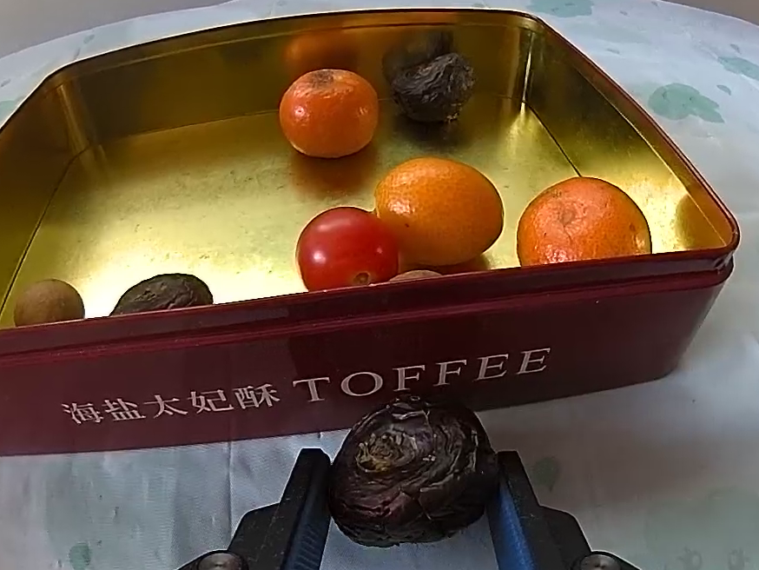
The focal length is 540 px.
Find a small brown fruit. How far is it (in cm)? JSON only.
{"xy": [49, 303], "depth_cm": 13.7}
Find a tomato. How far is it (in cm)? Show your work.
Pixel: (348, 248)
Opposite edges: (295, 252), (396, 241)
Apparent span = √((396 - 295)² + (252 - 241)²) = 102 px
Actual span ≈ 2.9 cm
Depth = focal length · actual span / apparent span = 540 · 2.9 / 102 = 15.4 cm
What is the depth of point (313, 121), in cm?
19.7
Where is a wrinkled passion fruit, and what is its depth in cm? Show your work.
Pixel: (415, 473)
Opposite edges: (330, 479), (495, 461)
Apparent span = √((495 - 330)² + (479 - 461)²) = 166 px
Actual span ≈ 3.5 cm
Depth = focal length · actual span / apparent span = 540 · 3.5 / 166 = 11.4 cm
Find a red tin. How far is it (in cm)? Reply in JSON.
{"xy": [318, 381], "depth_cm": 11.8}
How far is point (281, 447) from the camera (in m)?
0.134
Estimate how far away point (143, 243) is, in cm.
18.4
